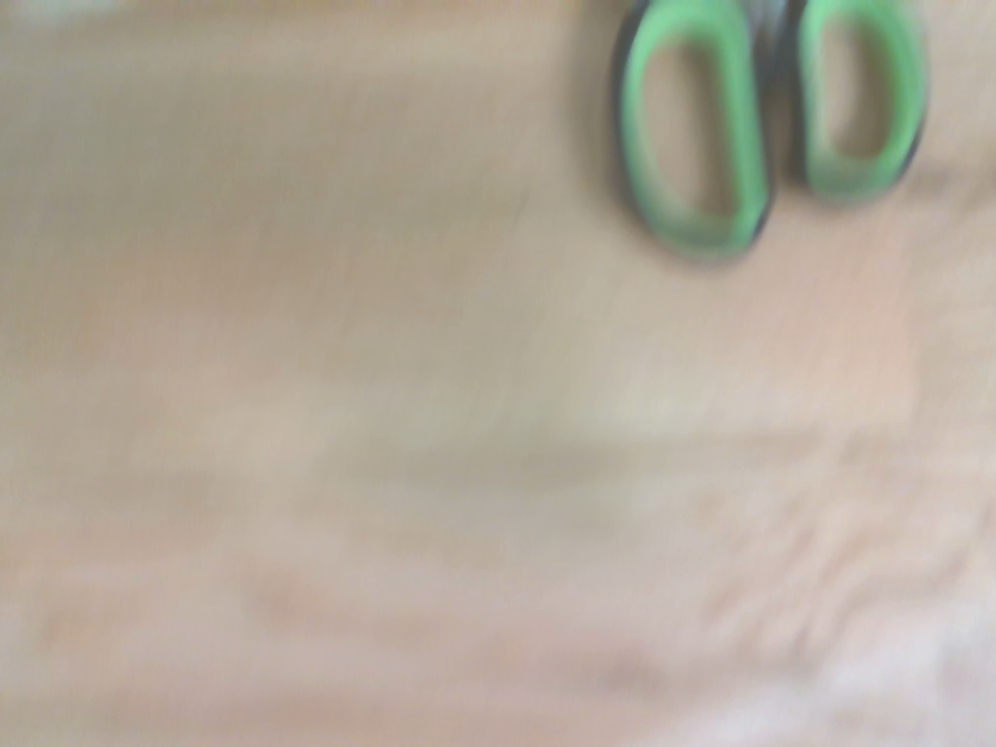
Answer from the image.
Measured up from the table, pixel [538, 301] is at 0mm.
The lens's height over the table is 228mm.
